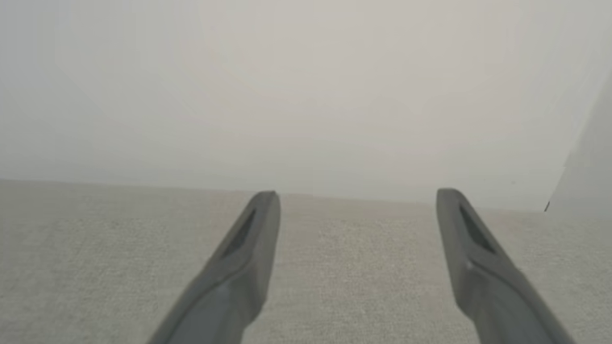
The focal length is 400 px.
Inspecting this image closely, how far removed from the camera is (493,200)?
71.4 centimetres

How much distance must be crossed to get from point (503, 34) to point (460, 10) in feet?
0.279

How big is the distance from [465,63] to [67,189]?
527 millimetres

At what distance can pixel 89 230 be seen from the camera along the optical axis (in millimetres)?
347

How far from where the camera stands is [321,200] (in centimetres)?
43.4

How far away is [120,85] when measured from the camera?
0.542 meters

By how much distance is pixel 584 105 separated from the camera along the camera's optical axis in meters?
0.638

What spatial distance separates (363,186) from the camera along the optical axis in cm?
66.4

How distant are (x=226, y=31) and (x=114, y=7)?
0.429 ft

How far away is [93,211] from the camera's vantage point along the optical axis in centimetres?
37.3

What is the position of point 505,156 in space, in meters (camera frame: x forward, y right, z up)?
(0.673, 0.357, 0.026)

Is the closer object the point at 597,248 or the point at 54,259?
the point at 54,259

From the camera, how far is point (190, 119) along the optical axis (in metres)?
0.575

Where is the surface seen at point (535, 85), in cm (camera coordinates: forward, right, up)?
(60.8, 38.1, 14.2)

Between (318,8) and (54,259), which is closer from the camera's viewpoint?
(54,259)

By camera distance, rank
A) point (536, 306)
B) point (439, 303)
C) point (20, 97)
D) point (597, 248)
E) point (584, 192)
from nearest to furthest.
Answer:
point (536, 306) → point (439, 303) → point (597, 248) → point (20, 97) → point (584, 192)

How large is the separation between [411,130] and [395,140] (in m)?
0.030

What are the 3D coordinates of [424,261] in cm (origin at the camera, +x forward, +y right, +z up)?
(35.1, 10.5, -8.0)

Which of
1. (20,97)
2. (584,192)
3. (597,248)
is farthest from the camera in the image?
(584,192)

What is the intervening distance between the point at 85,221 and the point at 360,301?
236 millimetres

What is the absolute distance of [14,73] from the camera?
0.522 m

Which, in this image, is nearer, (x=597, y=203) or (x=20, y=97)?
(x=20, y=97)

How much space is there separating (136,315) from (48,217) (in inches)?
5.81
